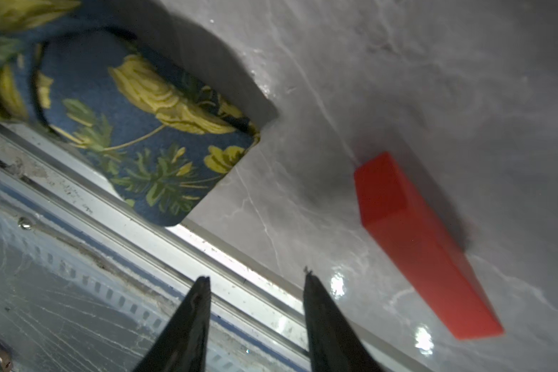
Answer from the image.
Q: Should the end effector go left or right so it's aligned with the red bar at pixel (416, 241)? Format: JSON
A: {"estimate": "right"}
